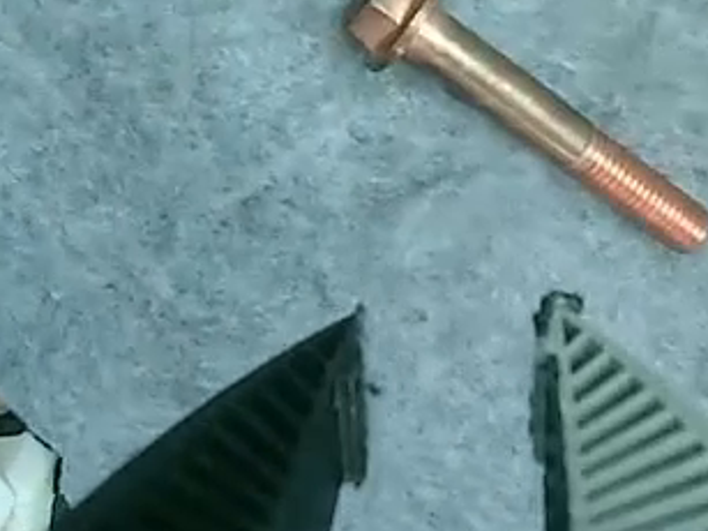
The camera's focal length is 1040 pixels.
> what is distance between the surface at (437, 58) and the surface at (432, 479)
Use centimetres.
Roughly 10.2 centimetres.
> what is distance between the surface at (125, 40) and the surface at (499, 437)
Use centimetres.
Roughly 11.2 centimetres.
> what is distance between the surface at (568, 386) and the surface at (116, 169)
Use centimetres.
Roughly 12.6 centimetres.
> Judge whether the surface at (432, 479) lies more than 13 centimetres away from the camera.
yes
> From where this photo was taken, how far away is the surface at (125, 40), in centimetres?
The surface at (125, 40) sits about 19.1 centimetres away.
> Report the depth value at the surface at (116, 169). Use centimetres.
It's about 20.7 centimetres away.
